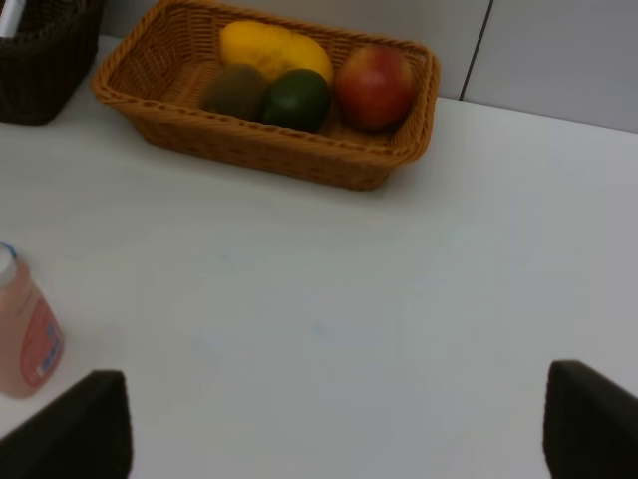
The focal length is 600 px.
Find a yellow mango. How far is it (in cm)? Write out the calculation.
Location: (277, 50)
Edges: (220, 43), (331, 64)
Size in the image = √((331 − 220)² + (64 − 43)²) = 113 px
Actual size ≈ 11.5 cm
Depth = focal length × actual size / size in the image = 600 × 11.5 / 113 = 61.1 cm
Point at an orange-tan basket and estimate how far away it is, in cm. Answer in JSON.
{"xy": [154, 79], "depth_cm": 61.0}
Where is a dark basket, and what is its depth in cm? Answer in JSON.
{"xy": [47, 59], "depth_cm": 53.0}
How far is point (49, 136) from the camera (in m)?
0.57
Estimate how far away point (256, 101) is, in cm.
55.1
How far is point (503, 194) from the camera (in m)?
0.58
